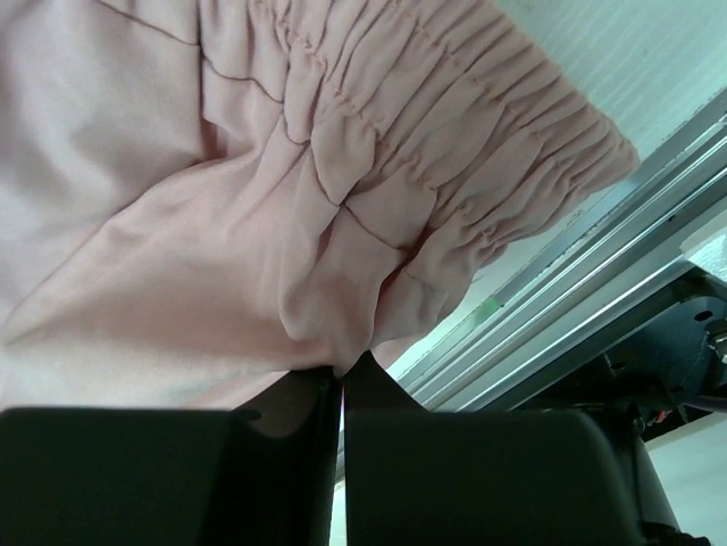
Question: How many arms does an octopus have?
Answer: Eight.

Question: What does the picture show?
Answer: A dark gripper is at a piece of pale pink fabric with a gathered elastic edge, lying on a white surface beside a metal rail.

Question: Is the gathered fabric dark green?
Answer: No, it's pale pink.

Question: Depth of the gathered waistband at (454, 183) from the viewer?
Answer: about 118mm

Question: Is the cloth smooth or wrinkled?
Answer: Wrinkled and gathered.

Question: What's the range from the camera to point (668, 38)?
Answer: about 111mm

